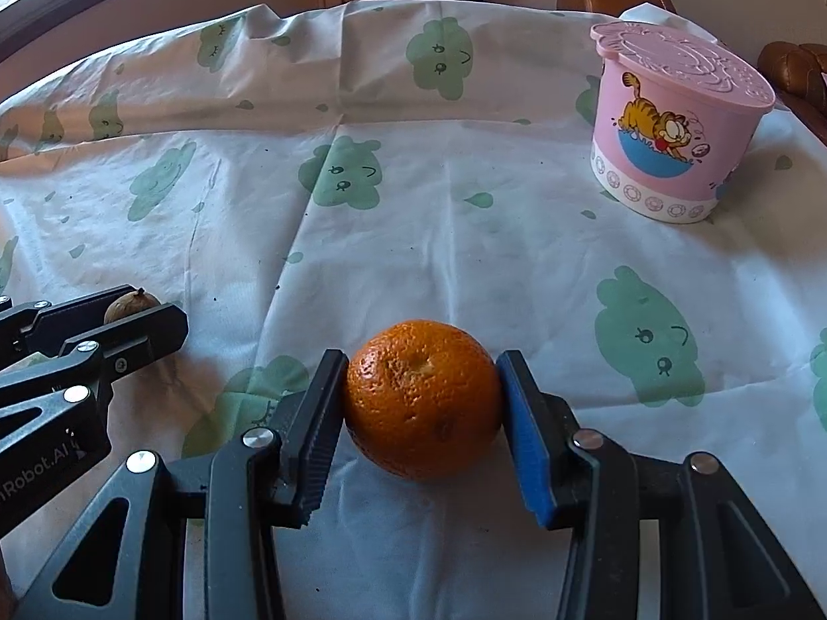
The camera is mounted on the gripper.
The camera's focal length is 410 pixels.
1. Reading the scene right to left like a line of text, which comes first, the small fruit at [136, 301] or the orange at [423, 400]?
the orange
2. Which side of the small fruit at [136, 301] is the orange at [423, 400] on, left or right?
right
